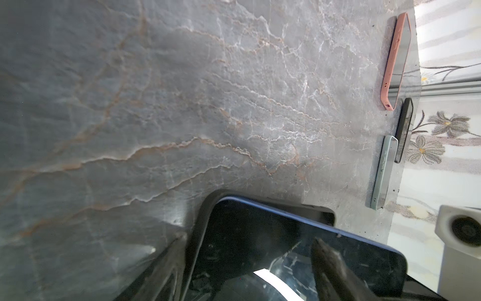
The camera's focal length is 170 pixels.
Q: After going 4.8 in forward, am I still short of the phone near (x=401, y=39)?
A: Yes.
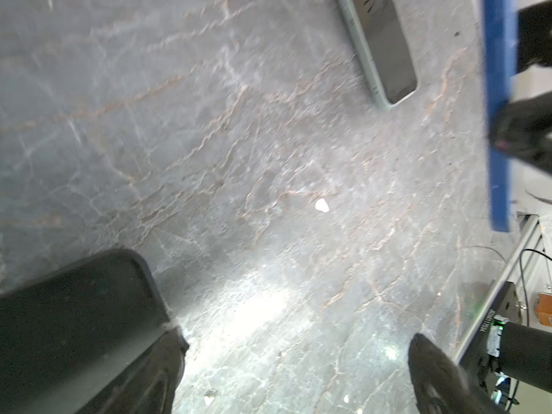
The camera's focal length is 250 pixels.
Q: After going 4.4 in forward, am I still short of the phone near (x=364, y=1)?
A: Yes.
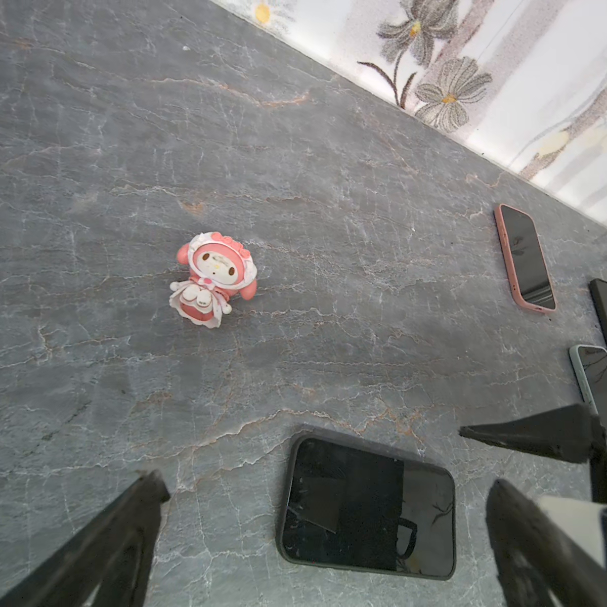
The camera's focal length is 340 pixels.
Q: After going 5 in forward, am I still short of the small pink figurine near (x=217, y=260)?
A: Yes.
